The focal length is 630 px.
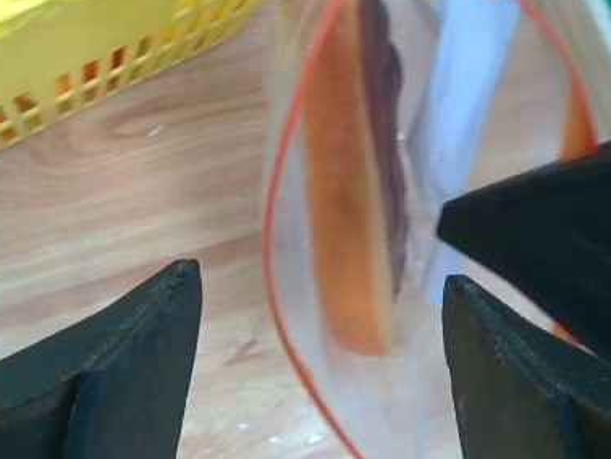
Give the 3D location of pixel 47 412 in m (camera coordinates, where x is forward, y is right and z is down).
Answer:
(0.073, -0.029, 0.021)

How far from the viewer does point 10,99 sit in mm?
277

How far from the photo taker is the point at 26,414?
68mm

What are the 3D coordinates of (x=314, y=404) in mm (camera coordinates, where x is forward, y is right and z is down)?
(405, 6, 111)

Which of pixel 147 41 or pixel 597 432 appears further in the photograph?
pixel 147 41

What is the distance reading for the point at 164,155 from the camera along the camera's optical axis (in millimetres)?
398

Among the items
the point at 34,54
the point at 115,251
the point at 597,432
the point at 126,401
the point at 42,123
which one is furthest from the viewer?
the point at 115,251

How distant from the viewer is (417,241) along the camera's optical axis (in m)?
0.204

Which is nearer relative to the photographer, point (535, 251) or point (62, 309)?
point (535, 251)

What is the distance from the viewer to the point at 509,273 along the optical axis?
6.89 inches

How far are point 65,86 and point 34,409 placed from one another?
270 millimetres

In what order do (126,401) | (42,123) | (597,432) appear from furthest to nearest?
(42,123)
(126,401)
(597,432)

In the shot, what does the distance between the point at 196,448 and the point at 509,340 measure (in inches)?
12.62

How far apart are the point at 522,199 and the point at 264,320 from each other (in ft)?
0.857

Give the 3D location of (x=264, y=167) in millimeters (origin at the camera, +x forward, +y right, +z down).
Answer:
(412, -27, -41)

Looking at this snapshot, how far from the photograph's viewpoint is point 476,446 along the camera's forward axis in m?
0.120

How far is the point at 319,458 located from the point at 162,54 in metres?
0.262

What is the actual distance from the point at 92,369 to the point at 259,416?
32.4cm

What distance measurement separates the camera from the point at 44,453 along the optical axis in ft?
0.239

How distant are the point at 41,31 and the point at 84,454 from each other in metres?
0.176

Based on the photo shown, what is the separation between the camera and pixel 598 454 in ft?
0.222

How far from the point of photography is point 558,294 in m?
0.165

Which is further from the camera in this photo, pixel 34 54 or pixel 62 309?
pixel 62 309
